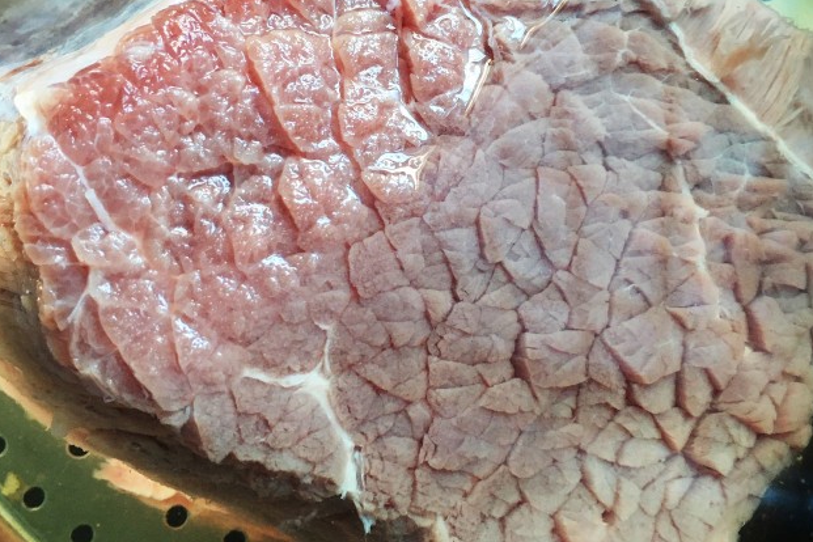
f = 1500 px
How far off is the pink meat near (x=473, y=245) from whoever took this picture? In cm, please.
From the lens, the pink meat near (x=473, y=245) is about 23.7 cm away.
